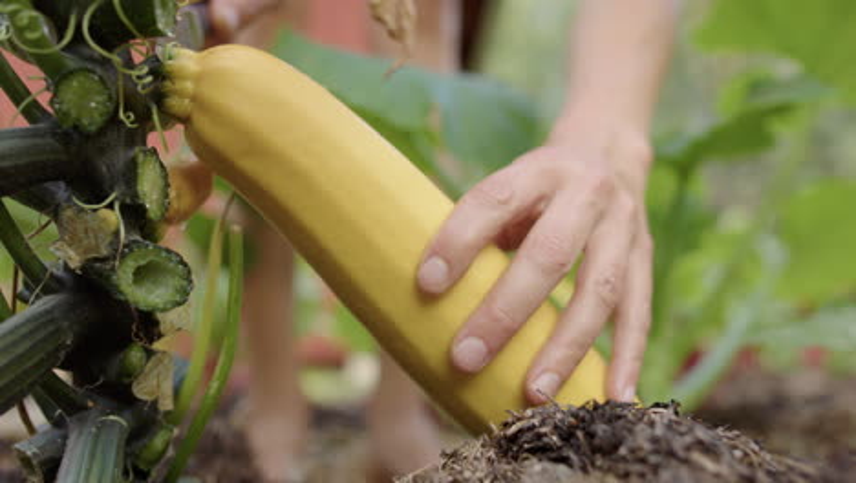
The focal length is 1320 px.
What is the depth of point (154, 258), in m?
0.708
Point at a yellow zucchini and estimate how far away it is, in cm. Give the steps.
Position in the image: (355, 222)
Endpoints: (183, 50), (560, 401)
Apparent size = sqrt((560 - 183)^2 + (401 - 50)^2) = 515 px
True size ≈ 31.0 cm
Depth = focal length * true size / apparent size = 1320 * 31.0 / 515 = 79.5 cm
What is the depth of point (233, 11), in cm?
90.0
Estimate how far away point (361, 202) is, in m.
0.791
